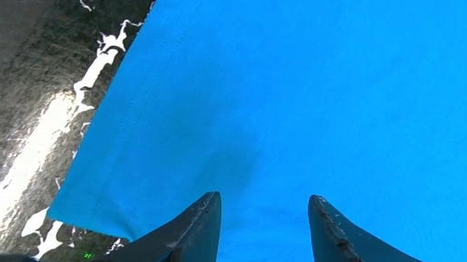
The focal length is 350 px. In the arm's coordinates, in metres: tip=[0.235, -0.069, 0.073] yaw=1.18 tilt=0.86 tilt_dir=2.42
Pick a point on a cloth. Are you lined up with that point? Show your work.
Cloth: at (374, 78)
Going straight down, the gripper lands at: (226, 185)
Offset right in the image ≈ 0.103 m
Offset up in the image ≈ 0.071 m
Image right, in the arm's axes = (cos(yaw), sin(yaw)) = (cos(1.18), sin(1.18)) = (0.381, 0.925)
Image up, in the arm's axes = (-sin(yaw), cos(yaw)) = (-0.925, 0.381)
Move = offset right · image right + offset up · image up = 0.103 · (0.381, 0.925) + 0.071 · (-0.925, 0.381) = (-0.026, 0.122) m
Target = tip + move = (0.235, -0.069) + (-0.026, 0.122) = (0.209, 0.053) m
Length of the move = √((-0.026)² + 0.122²) = 0.125 m
Lined up (within 0.02 m)? 0.125 ≥ 0.02, so no
